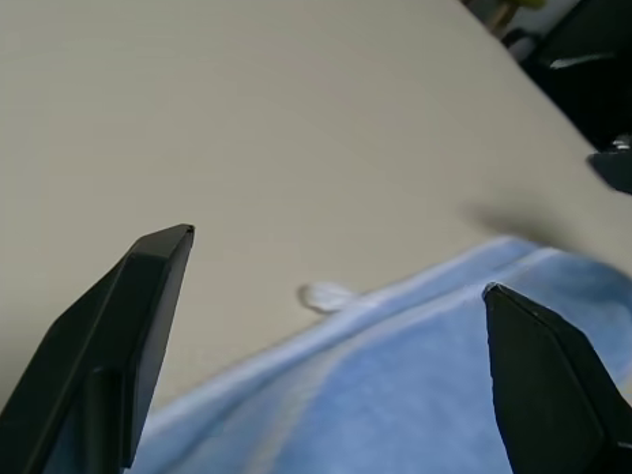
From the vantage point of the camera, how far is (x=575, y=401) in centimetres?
8.8

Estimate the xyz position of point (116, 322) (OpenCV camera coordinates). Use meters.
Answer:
(-0.033, 0.014, 0.088)

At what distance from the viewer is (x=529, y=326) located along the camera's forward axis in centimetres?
10.6

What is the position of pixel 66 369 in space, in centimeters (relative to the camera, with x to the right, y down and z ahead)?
(-3.7, 2.0, 7.9)

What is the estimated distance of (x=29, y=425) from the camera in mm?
70

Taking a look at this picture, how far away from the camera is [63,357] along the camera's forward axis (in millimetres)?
81

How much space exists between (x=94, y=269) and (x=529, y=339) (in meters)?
0.14

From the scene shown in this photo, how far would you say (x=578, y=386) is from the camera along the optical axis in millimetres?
88

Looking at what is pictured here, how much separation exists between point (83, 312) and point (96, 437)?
0.02 meters

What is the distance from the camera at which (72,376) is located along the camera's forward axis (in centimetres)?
7.8

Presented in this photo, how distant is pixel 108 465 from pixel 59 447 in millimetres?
20

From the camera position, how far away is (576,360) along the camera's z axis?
9.3cm

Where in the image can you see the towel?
(406, 403)

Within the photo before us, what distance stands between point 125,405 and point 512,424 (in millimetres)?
73

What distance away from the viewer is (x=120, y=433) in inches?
3.39
